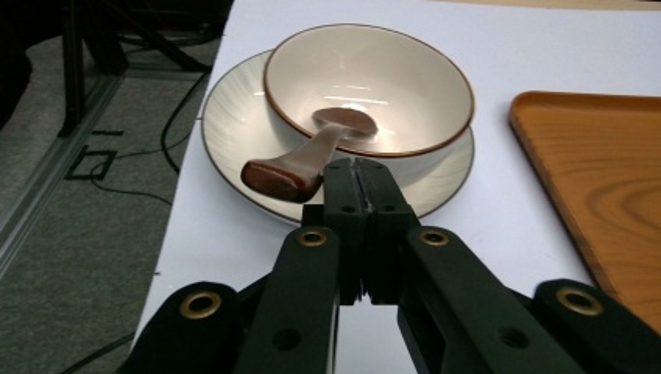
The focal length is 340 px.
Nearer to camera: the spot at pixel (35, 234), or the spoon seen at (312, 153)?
the spoon seen at (312, 153)
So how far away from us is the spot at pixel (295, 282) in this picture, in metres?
0.061 metres
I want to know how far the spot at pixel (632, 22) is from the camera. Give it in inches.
17.1 inches
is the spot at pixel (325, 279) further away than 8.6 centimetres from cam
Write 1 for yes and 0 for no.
0
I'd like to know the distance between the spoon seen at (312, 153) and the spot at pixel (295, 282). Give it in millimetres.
71 millimetres
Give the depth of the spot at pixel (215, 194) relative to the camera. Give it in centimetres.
21.1 centimetres
